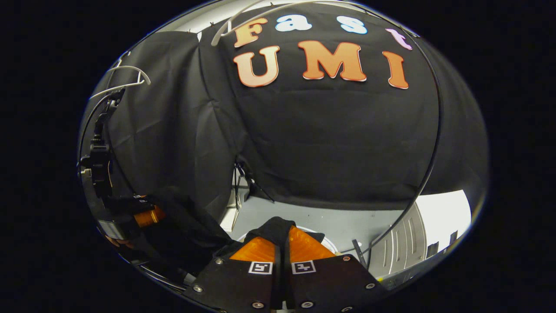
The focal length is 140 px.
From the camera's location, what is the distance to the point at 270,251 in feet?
0.287

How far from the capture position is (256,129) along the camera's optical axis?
0.968 m

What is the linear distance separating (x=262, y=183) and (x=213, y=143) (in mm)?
573

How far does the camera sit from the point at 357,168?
2.743 ft

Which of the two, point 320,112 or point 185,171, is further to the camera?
point 185,171

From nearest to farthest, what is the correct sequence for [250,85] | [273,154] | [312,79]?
[312,79] < [250,85] < [273,154]

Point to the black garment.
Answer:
(273, 228)

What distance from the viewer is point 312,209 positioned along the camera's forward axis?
1.110 metres

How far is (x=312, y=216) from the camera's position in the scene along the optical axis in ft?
3.455

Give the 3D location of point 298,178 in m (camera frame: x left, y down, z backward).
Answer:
(-0.149, 0.167, -1.050)

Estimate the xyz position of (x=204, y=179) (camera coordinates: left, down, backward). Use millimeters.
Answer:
(587, 174, -969)

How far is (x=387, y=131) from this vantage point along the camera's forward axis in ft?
2.126

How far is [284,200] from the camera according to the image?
1.214m

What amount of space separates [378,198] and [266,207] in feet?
3.242

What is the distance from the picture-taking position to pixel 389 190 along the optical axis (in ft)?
2.665

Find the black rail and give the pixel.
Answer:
(437, 143)

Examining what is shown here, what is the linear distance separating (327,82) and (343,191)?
2.833 feet

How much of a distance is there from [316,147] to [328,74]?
53.3 cm

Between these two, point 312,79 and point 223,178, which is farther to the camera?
point 223,178
